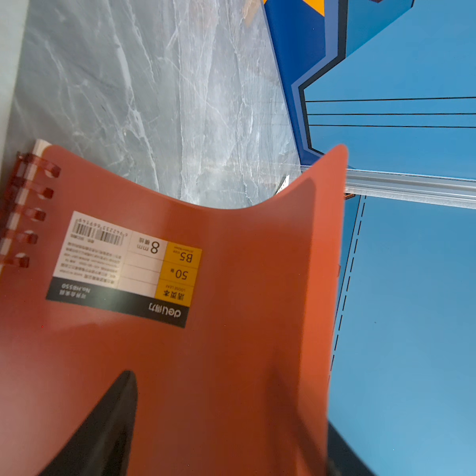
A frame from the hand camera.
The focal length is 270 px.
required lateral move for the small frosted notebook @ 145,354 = left
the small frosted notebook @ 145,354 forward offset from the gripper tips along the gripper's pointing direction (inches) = 1.3
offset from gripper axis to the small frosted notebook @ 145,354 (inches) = left by 1.2 and down by 0.9
